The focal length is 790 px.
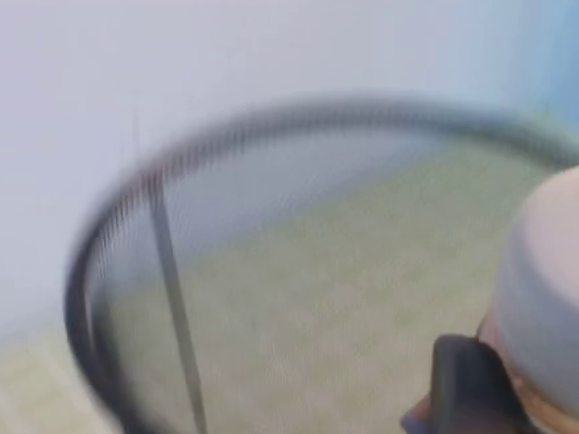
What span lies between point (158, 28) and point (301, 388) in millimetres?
319

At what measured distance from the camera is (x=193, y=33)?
677 millimetres

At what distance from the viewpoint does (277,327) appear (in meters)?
0.732

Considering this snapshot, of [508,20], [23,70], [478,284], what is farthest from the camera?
[508,20]

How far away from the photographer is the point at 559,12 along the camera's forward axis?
94.2 centimetres

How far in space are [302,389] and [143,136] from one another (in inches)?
10.08

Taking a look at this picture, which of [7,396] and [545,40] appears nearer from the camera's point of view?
[7,396]

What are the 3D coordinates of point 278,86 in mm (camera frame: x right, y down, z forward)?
(-10, -123, 753)

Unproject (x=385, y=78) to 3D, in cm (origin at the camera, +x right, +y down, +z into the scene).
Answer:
(10.0, -14.4, 83.0)

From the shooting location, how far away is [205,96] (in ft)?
2.333

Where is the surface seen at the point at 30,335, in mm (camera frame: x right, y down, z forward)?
(-228, 105, 709)

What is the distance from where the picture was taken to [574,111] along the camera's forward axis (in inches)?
41.32

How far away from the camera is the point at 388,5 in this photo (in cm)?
78.9

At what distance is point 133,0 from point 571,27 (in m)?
0.574

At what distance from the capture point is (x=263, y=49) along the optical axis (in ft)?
2.380

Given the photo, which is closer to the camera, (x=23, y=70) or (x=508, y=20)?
(x=23, y=70)

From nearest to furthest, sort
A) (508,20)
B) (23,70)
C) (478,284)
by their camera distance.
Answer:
(23,70)
(478,284)
(508,20)

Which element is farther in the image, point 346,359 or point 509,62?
point 509,62

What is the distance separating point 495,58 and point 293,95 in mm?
284

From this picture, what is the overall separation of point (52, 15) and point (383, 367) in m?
0.385

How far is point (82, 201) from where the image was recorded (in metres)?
0.685

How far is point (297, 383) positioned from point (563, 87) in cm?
57.3

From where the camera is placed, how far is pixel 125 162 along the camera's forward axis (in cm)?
69.4
